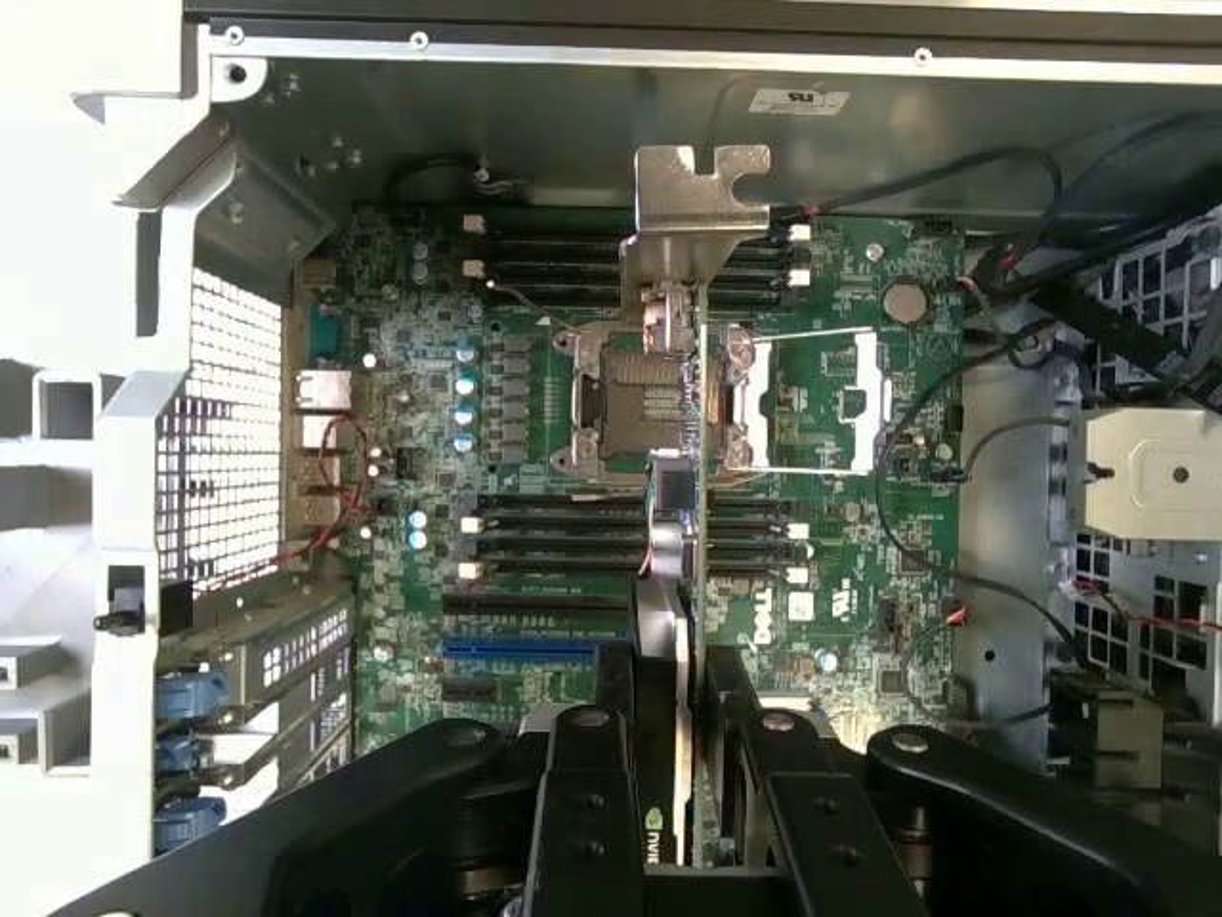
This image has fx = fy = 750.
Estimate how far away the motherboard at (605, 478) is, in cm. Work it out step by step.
True span: about 29.1 cm
Edge pixels: (293, 478), (934, 478)
Span in pixels = 934 - 293 = 641 px
Distance from the camera = focal length * true span / span in pixels = 750 * 29.1 / 641 = 34.0 cm
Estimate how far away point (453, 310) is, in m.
0.349
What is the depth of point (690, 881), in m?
0.078
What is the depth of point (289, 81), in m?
0.215
